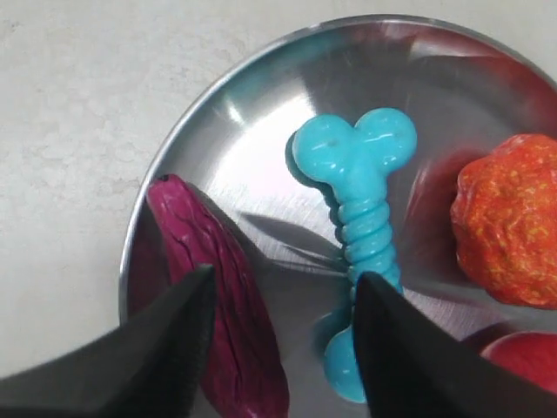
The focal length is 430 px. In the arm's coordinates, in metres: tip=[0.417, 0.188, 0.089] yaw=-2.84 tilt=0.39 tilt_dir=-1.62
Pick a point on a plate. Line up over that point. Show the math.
Plate: pixel (261, 131)
Spot straight below the gripper: (254, 266)
Gap right in the picture ≈ 0.004 m
Gap up in the picture ≈ 0.064 m
Picture right, in the arm's axes = (cos(yaw), sin(yaw)) = (cos(-2.84), sin(-2.84)) = (-0.955, -0.297)
Picture up, in the arm's axes = (-sin(yaw), cos(yaw)) = (0.297, -0.955)
Move = gap right × picture right + gap up × picture up = 0.004 × (-0.955, -0.297) + 0.064 × (0.297, -0.955) = (0.015, -0.062) m
Goal = tip + move = (0.417, 0.188) + (0.015, -0.062) = (0.432, 0.126) m
Distance to move = √(0.015² + (-0.062)²) = 0.064 m
Lined up already (within 0.02 m)? 0.064 ≥ 0.02, so no
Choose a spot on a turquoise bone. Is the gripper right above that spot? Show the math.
Turquoise bone: pixel (361, 218)
Spot straight below the gripper: (254, 266)
Gap right in the picture ≈ 0.049 m
Gap up in the picture ≈ 0.022 m
Picture right, in the arm's axes = (cos(yaw), sin(yaw)) = (cos(-2.84), sin(-2.84)) = (-0.955, -0.297)
Picture up, in the arm's axes = (-sin(yaw), cos(yaw)) = (0.297, -0.955)
Move = gap right × picture right + gap up × picture up = 0.049 × (-0.955, -0.297) + 0.022 × (0.297, -0.955) = (-0.040, -0.036) m
Goal = tip + move = (0.417, 0.188) + (-0.040, -0.036) = (0.377, 0.152) m
Distance to move = √((-0.040)² + (-0.036)²) = 0.054 m
Lined up (within 0.02 m)? 0.054 ≥ 0.02, so no
